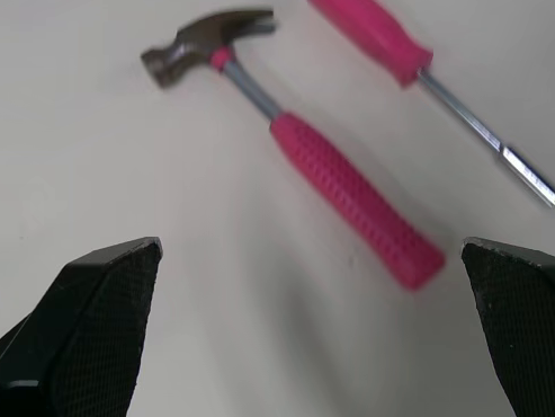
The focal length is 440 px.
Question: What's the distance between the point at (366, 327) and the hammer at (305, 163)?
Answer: around 0.075 metres

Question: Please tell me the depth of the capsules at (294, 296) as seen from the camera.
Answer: capsules not found

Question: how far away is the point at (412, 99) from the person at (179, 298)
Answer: not visible

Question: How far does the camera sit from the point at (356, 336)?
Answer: around 0.180 metres

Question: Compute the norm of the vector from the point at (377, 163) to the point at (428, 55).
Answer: around 0.058 metres

